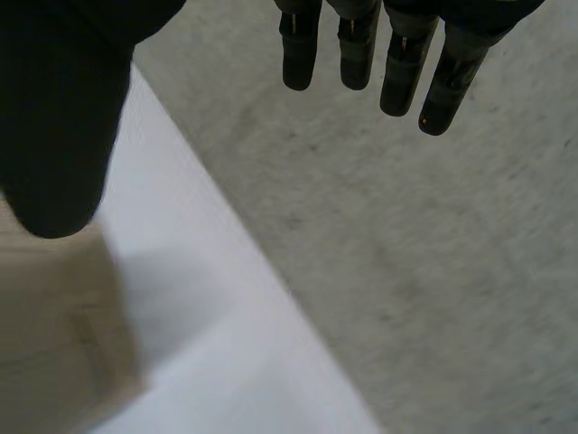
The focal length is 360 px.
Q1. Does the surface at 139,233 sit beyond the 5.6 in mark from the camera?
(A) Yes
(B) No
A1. A

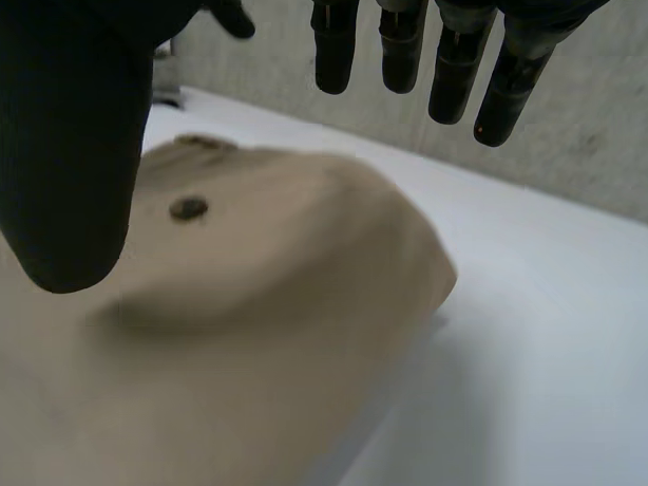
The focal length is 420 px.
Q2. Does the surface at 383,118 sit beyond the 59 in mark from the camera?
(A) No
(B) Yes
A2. A

